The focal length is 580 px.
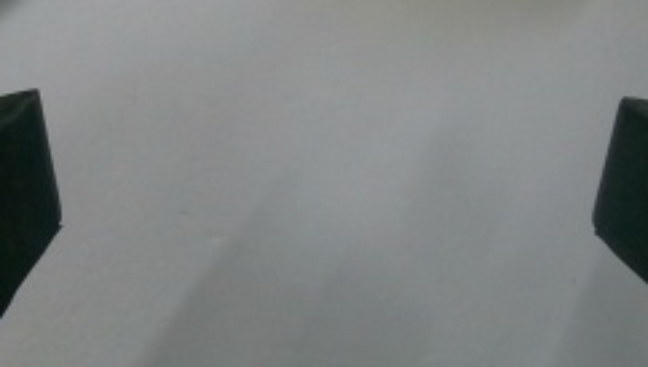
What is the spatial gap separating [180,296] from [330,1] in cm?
9.6

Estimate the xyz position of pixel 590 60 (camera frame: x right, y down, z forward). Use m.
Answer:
(0.073, -0.034, 0.162)

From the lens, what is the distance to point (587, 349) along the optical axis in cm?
13.1

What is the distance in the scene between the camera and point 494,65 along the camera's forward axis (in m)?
0.162

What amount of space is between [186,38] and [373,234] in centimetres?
8.1

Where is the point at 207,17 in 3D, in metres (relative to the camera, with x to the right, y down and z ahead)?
(-0.036, -0.051, 0.172)

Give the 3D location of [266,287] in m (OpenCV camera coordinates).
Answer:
(-0.014, 0.024, 0.138)

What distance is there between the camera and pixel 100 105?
0.524 ft

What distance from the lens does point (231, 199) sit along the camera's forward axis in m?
0.147

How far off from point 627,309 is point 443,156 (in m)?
0.053

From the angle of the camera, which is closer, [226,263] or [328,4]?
[226,263]

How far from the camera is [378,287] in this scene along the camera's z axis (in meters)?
0.137

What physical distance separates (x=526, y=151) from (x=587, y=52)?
0.038 meters

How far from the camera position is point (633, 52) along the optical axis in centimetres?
16.3

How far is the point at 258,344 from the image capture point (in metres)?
0.132

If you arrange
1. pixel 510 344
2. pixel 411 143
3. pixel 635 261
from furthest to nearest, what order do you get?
pixel 411 143
pixel 510 344
pixel 635 261

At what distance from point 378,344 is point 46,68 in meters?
0.122

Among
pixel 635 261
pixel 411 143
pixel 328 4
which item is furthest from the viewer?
pixel 328 4

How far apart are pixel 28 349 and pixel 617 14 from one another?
17.9 cm

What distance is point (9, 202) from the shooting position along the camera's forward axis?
7.6 cm

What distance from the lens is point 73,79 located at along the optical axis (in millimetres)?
164

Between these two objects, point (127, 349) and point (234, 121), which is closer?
point (127, 349)

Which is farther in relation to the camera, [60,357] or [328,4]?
[328,4]
